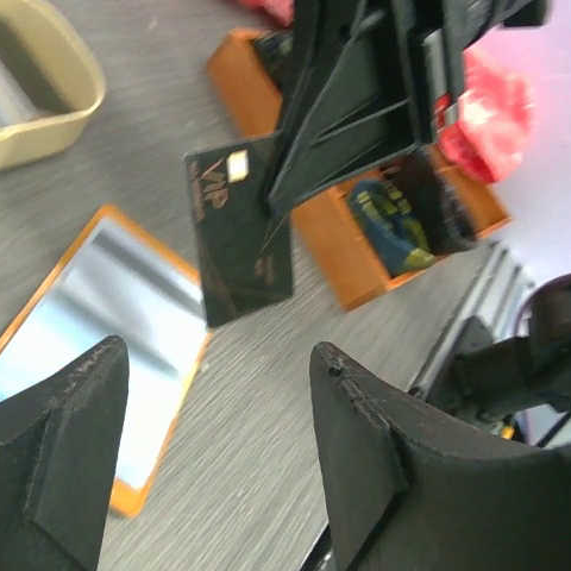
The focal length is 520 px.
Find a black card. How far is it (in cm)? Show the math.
Position in the image: (245, 244)
Edge pixels: (230, 145), (253, 311)
Apparent size = √((253 - 230)² + (311 - 145)²) = 168 px
Physical size ≈ 7.7 cm
Distance from the camera = focal length × physical size / apparent size = 520 × 7.7 / 168 = 23.8 cm
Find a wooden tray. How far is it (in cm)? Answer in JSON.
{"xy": [361, 280], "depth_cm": 41.4}
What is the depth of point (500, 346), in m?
0.45
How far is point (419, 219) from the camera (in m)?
0.45
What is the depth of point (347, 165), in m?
0.24
